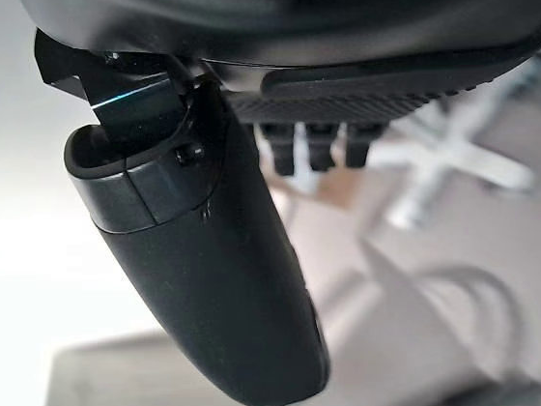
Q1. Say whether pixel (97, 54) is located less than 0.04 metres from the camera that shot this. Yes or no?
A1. no

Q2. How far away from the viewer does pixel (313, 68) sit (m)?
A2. 0.067 metres

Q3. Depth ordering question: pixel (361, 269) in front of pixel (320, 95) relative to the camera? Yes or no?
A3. no

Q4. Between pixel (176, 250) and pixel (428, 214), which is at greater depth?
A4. pixel (428, 214)

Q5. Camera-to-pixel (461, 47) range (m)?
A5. 0.063 metres

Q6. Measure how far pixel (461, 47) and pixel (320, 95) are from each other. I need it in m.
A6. 0.032 metres

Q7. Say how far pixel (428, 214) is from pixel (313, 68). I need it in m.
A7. 0.798 metres

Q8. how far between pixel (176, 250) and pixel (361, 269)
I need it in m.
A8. 0.913 metres

